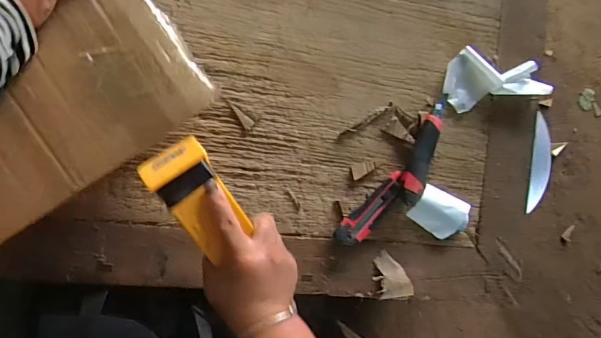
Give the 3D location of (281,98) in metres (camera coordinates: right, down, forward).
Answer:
(-0.028, -0.101, 0.605)

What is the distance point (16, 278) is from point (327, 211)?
417mm

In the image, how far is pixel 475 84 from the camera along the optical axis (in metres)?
0.631

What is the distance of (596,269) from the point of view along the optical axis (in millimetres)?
1377

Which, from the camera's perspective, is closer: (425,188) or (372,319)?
(425,188)

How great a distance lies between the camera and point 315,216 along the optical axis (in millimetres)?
624

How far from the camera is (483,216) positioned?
66.0cm

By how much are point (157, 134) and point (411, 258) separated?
1.406ft

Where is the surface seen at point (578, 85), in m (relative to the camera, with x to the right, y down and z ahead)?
(0.875, -0.262, 1.320)

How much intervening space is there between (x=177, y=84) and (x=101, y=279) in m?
0.321

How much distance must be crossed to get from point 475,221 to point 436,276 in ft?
0.345

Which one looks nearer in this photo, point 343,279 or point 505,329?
point 343,279

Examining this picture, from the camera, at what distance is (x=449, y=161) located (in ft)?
2.120

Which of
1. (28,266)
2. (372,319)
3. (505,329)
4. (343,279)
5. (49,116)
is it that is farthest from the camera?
(505,329)

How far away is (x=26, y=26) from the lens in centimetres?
37.3

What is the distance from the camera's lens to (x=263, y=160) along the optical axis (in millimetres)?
606

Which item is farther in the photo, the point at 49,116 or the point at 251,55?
the point at 251,55

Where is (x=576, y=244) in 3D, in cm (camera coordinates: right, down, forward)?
(95.0, 26.1, 144.3)

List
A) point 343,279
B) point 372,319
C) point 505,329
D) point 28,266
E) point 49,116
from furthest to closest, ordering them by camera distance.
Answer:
1. point 505,329
2. point 372,319
3. point 343,279
4. point 28,266
5. point 49,116

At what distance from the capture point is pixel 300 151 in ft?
2.005

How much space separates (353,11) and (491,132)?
0.284 meters

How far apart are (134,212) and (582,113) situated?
1.379m

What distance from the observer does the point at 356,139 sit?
2.050ft
